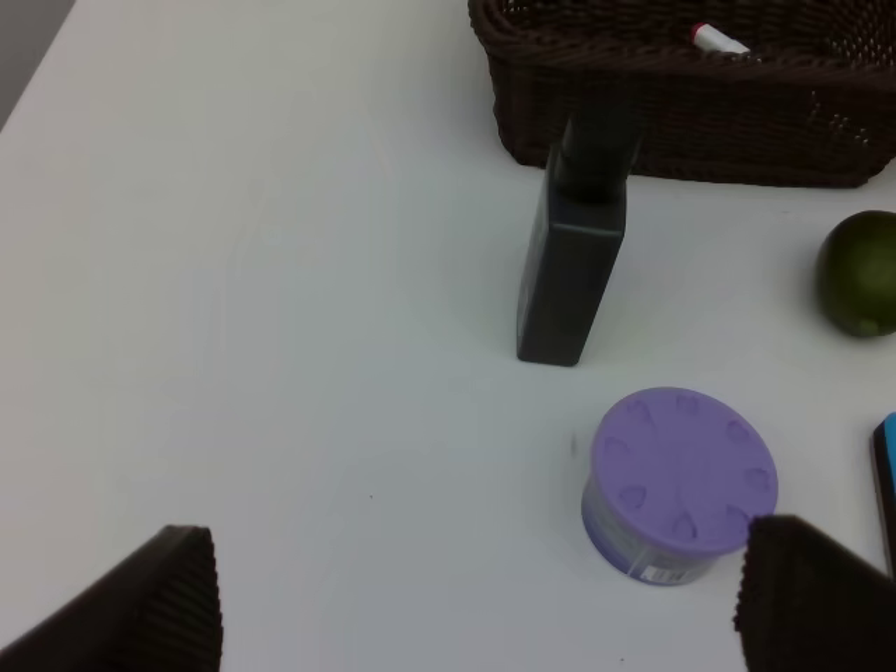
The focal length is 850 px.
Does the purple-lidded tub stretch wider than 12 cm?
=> no
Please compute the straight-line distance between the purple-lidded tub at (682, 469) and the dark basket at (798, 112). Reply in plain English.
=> My estimate is 23.4 cm.
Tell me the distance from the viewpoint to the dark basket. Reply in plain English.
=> It's 47.0 cm away.
